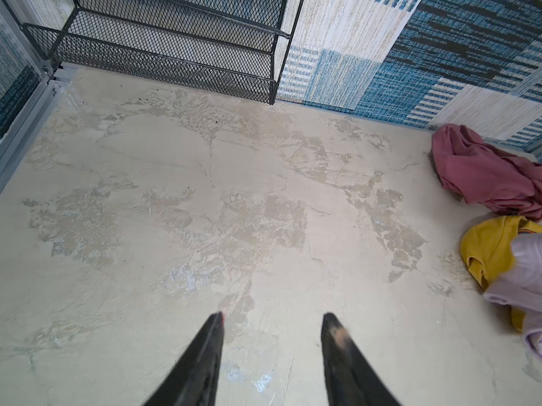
more distant of the surface at (257,316) / the surface at (226,156)	surface at (226,156)
estimated depth of the surface at (233,151) (mm)	411
camera range to the surface at (240,19) (mm)	366
